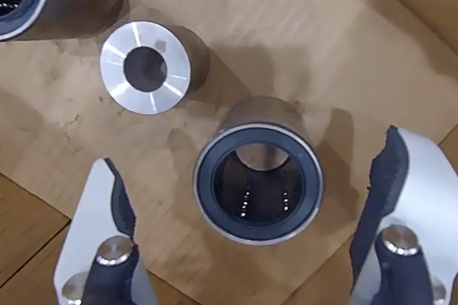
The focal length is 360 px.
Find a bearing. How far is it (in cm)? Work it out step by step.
Pixel: (259, 219)
Edge pixels: (196, 197), (313, 151)
Size in pixels = √((313 − 196)² + (197 − 151)²) = 126 px
Actual size ≈ 4.8 cm
Distance from the camera = focal length × actual size / size in pixels = 360 × 4.8 / 126 = 13.7 cm
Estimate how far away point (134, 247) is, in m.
0.086
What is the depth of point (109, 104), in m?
0.203
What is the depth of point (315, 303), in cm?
20.9
